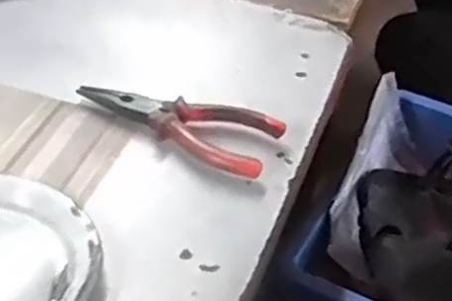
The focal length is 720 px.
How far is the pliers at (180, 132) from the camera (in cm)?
50.6
